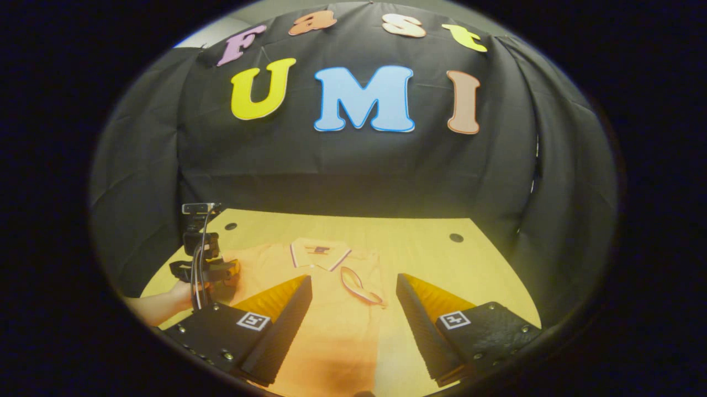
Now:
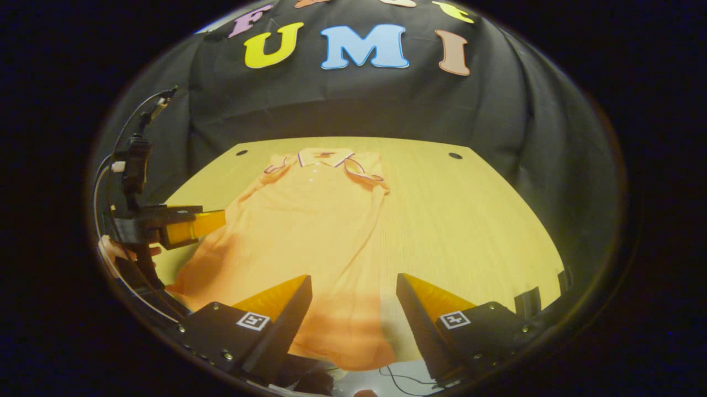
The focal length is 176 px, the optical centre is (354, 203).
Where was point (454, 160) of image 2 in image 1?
[455, 244]
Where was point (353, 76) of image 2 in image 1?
[350, 143]
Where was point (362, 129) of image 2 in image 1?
[358, 207]
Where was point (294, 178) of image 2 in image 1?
hidden
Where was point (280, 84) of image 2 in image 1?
[268, 146]
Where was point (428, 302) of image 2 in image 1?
on the gripper
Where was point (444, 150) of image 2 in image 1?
[444, 231]
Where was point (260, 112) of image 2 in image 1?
[249, 176]
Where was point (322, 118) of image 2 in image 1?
[315, 192]
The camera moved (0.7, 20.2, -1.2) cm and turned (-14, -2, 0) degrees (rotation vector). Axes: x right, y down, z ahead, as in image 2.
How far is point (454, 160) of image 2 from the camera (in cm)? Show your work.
Match in image 1: (455, 244)
Lens distortion: too large to triangulate
Depth by eye: about 52.7 cm
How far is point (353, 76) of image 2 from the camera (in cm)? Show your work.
Match in image 1: (350, 143)
Lens distortion: too large to triangulate
Depth by eye: about 52.9 cm
